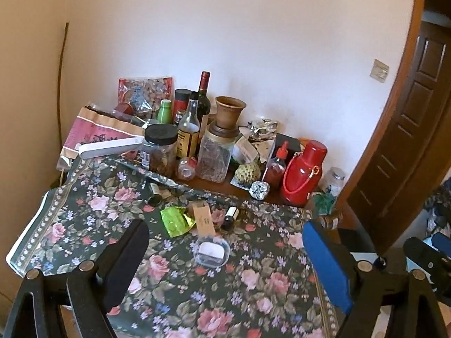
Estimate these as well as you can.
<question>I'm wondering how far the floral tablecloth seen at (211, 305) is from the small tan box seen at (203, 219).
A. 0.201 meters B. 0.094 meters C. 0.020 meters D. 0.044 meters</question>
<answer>A.</answer>
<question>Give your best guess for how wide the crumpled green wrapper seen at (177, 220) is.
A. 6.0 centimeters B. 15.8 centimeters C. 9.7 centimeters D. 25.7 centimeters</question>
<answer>A.</answer>
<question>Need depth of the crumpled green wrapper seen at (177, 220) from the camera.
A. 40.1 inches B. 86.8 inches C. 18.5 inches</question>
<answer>C.</answer>
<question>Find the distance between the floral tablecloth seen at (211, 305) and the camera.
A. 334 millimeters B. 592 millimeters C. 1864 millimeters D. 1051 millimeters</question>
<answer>A.</answer>
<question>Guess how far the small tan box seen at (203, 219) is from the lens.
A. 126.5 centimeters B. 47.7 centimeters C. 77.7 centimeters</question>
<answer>B.</answer>
